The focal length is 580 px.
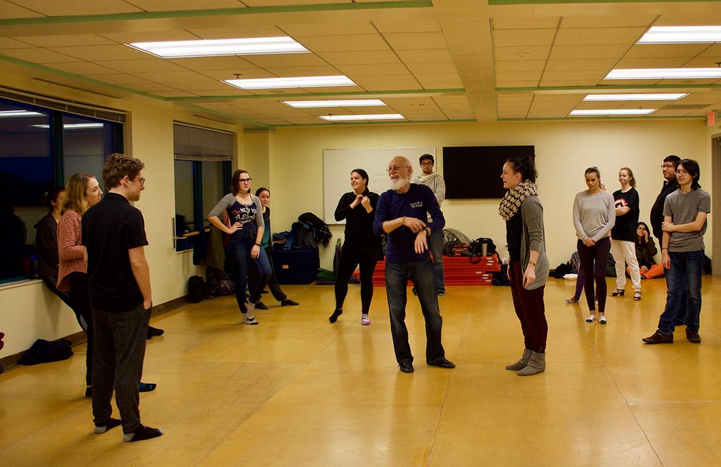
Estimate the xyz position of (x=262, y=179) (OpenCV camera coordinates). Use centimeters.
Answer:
(-168, -93, 1009)

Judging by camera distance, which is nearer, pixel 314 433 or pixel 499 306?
pixel 314 433

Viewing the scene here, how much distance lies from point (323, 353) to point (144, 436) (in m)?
1.99

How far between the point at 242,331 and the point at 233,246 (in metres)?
0.88

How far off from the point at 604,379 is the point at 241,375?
8.64 ft

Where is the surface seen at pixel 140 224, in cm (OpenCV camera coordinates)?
(-116, -5, 309)

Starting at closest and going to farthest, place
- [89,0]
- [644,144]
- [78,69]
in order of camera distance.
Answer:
[89,0] → [78,69] → [644,144]

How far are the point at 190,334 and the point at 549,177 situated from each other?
22.1 feet

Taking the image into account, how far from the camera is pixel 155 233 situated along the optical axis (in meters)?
7.31

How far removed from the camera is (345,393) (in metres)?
3.93

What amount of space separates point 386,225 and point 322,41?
1625 millimetres

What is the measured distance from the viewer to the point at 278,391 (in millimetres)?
4027

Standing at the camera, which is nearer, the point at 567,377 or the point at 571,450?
the point at 571,450

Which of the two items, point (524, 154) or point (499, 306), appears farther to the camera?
point (524, 154)

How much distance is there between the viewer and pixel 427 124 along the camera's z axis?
1016 centimetres

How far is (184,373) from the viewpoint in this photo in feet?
14.9

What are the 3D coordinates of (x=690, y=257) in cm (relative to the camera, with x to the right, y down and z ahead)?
(274, 20, 484)

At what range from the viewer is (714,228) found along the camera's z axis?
9.52m

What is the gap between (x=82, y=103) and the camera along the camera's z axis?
6277mm

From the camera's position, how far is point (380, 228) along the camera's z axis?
425 centimetres

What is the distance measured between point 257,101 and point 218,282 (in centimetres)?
268

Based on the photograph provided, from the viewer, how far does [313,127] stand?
10367 mm

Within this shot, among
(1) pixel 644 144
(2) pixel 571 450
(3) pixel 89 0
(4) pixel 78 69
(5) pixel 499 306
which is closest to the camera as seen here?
(2) pixel 571 450
